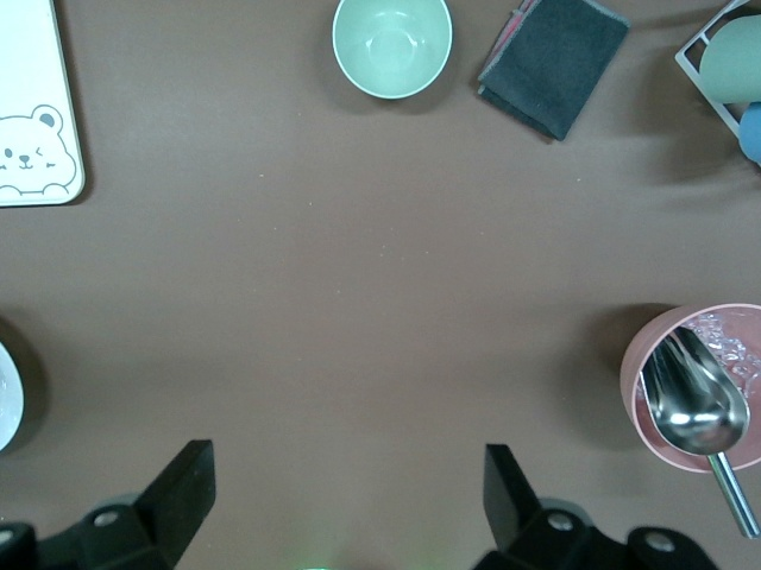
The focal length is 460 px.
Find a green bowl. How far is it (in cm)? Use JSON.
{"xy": [392, 44], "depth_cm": 50.2}
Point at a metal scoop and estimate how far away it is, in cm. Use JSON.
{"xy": [698, 409], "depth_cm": 51.7}
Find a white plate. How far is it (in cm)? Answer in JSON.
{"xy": [12, 392], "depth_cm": 57.2}
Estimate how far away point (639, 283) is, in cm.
56.4
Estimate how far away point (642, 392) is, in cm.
53.6
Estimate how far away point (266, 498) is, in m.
0.630
